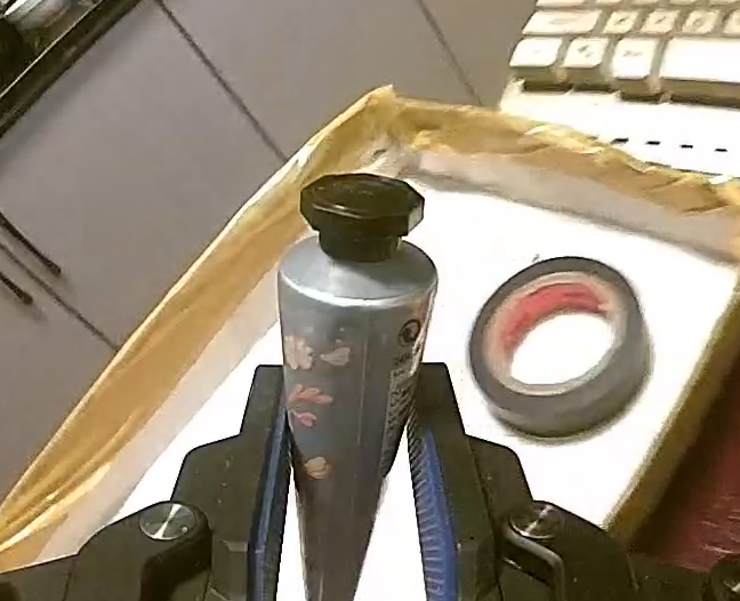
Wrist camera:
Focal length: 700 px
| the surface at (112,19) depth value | 77 cm |
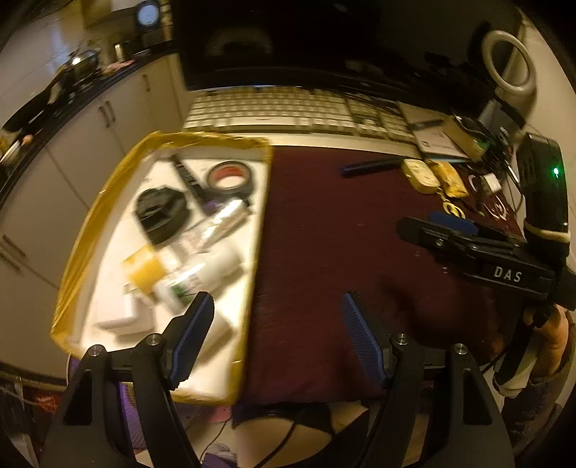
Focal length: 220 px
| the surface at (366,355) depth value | 8 cm |
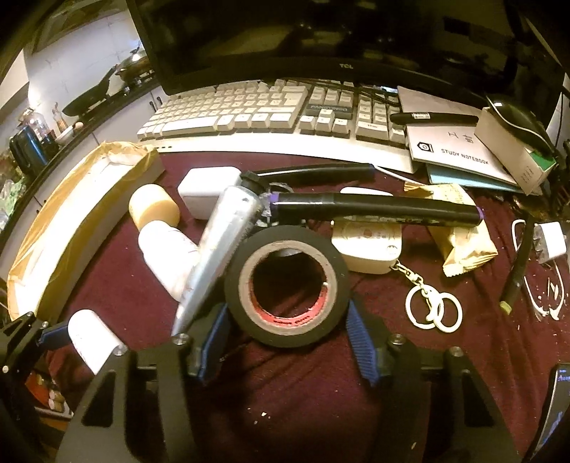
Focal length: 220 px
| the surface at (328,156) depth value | 19 cm |
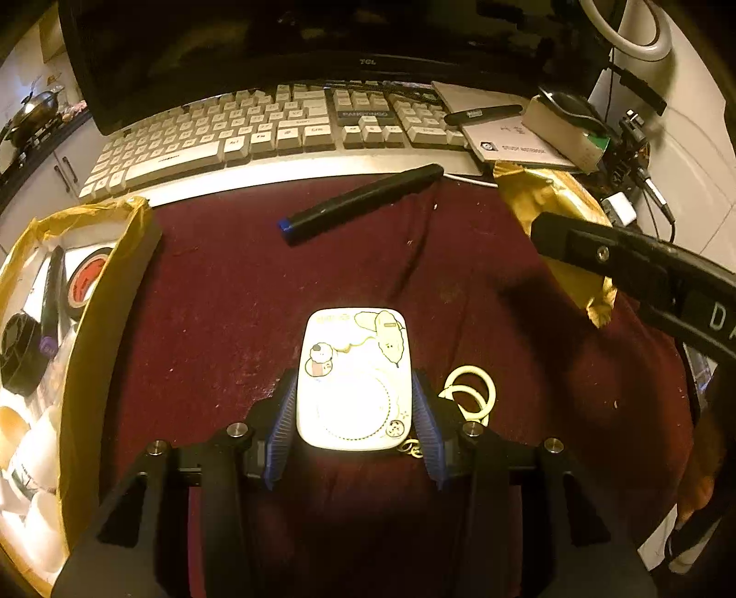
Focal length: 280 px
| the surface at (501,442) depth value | 7 cm |
